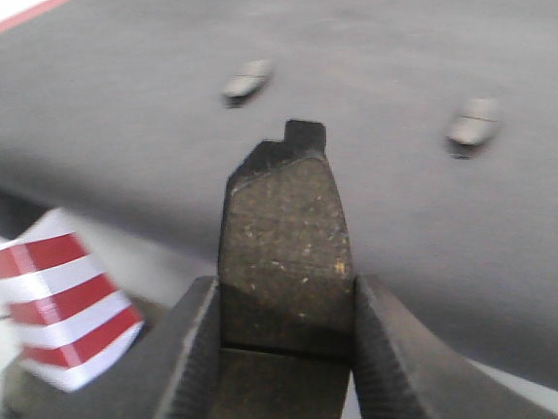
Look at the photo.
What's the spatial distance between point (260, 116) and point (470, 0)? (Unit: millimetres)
495 mm
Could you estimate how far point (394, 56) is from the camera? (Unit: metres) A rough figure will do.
0.69 m
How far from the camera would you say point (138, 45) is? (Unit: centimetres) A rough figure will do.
77 cm
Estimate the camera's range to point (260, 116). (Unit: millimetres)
598 mm
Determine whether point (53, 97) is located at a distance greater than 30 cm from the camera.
yes
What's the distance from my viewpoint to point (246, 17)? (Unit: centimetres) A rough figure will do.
83 cm
